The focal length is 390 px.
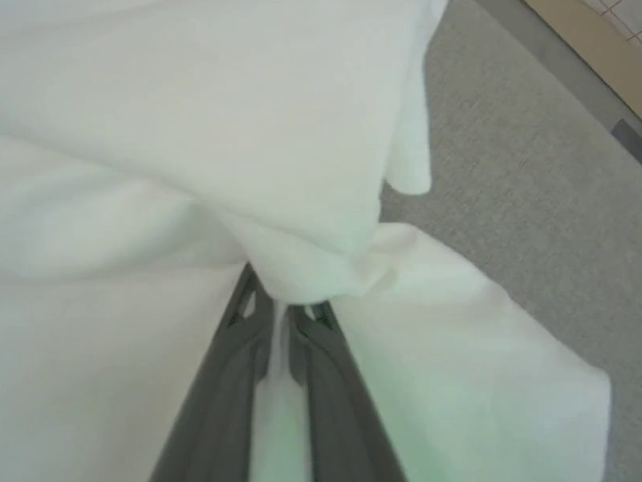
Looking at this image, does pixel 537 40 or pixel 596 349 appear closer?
pixel 596 349

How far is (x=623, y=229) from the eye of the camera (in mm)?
161

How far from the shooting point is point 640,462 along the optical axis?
142 mm

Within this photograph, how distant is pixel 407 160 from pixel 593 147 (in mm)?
86

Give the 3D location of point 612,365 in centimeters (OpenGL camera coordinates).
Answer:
(9.8, -4.2, -14.6)

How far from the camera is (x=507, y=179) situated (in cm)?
14.8

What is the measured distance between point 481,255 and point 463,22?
9.4cm

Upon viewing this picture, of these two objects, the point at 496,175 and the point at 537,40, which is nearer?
the point at 496,175

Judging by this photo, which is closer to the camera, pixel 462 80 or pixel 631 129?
pixel 462 80

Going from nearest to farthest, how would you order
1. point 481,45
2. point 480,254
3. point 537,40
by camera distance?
point 480,254
point 481,45
point 537,40

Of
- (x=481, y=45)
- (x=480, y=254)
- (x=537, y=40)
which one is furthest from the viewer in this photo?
(x=537, y=40)

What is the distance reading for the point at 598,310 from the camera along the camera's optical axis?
14.9 centimetres

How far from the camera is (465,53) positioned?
156 mm

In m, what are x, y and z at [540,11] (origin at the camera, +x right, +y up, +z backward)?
(0.332, 0.349, -0.628)

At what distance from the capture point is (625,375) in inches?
5.79

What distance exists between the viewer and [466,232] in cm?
13.8

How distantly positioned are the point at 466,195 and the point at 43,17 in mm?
153

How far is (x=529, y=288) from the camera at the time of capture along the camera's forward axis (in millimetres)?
141

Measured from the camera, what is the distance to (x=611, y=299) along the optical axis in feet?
0.497

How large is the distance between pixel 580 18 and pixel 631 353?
0.632 meters

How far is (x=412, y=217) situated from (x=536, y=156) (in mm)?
59

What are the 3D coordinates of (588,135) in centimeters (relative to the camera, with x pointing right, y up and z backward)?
(10.5, 4.2, -16.8)

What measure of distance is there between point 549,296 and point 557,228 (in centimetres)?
2.5
